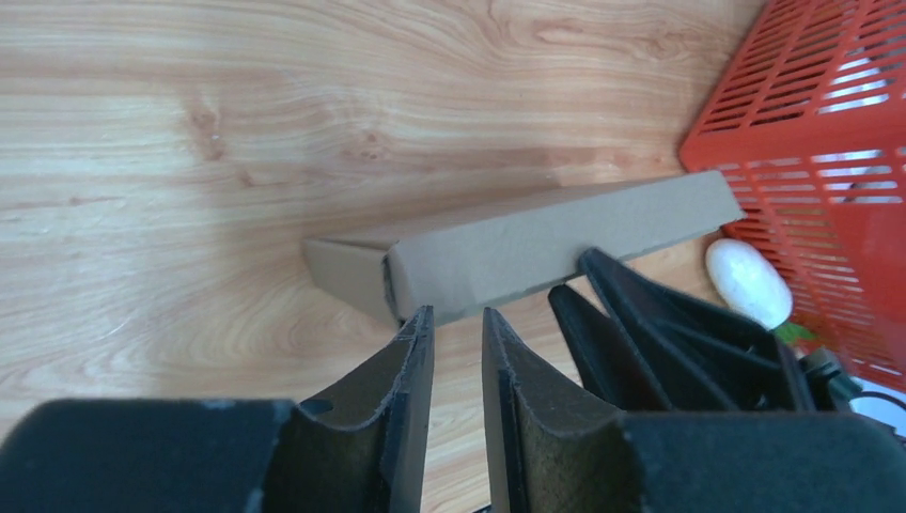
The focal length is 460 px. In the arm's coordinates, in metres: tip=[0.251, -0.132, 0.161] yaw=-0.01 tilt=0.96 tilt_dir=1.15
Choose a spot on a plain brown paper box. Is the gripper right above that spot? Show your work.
Plain brown paper box: at (457, 261)
Spot straight below the gripper: (332, 279)
Gap right in the picture ~ 0.010 m
Gap up in the picture ~ 0.016 m
Picture right, in the arm's axes = (cos(yaw), sin(yaw)) = (cos(-0.01), sin(-0.01)) = (1.000, -0.010)
Picture up, in the arm's axes = (-sin(yaw), cos(yaw)) = (0.010, 1.000)
Move = gap right * picture right + gap up * picture up = 0.010 * (1.000, -0.010) + 0.016 * (0.010, 1.000) = (0.010, 0.016) m
Goal = tip + move = (0.251, -0.132) + (0.010, 0.016) = (0.261, -0.116) m
Length of the move = sqrt(0.010**2 + 0.016**2) = 0.019 m
Lined up (within 0.02 m)? 0.019 < 0.02, so yes
